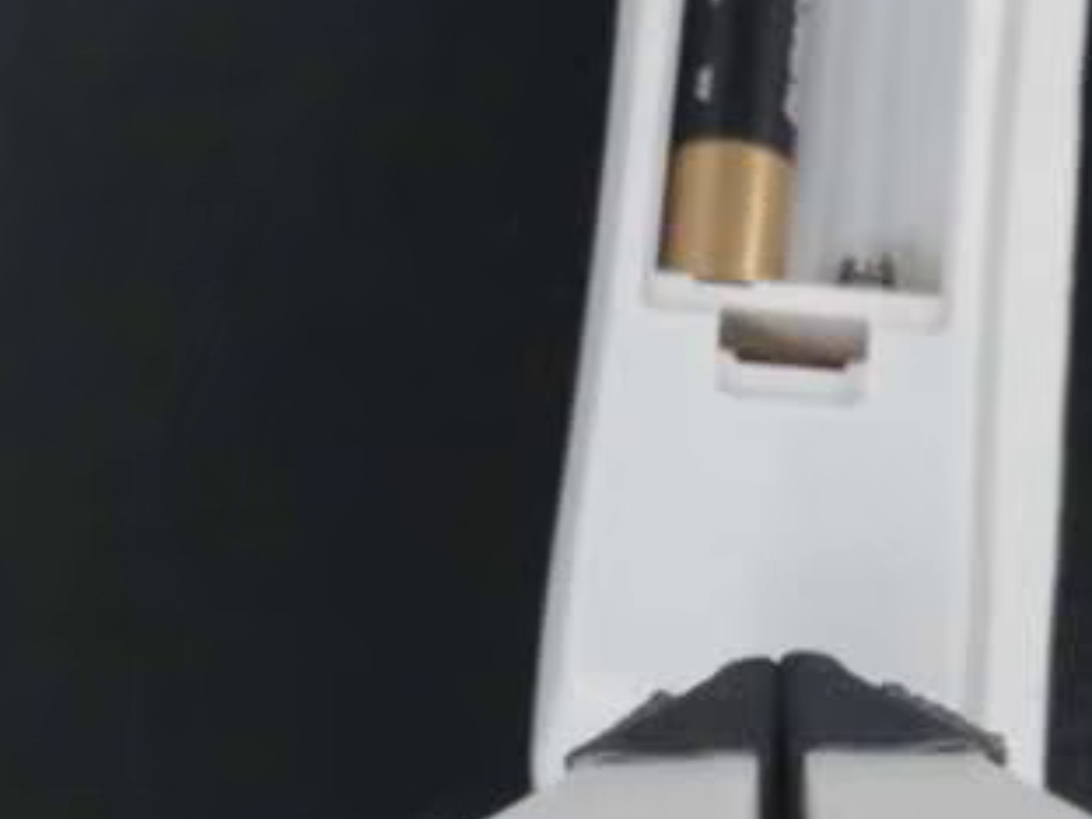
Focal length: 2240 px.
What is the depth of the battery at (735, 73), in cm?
23.2
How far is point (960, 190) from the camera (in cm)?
23.2
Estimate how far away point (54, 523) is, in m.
0.248
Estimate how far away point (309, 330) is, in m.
0.253
